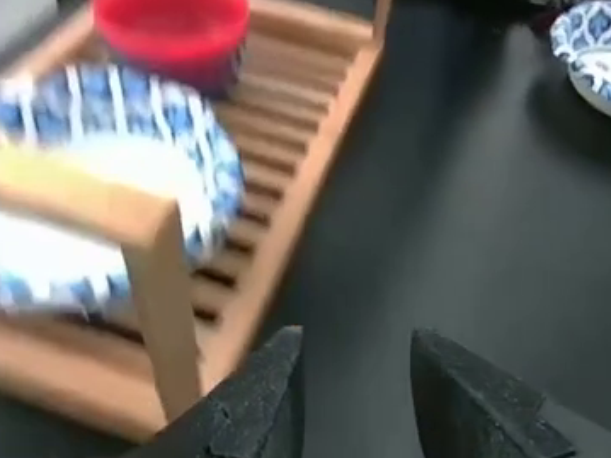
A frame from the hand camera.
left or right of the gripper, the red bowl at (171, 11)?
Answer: left
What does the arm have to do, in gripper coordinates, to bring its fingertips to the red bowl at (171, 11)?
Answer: left: 0.128 metres, up: 0.090 metres and forward: 0.406 metres
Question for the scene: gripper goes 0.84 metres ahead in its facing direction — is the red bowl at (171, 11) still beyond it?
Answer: nope
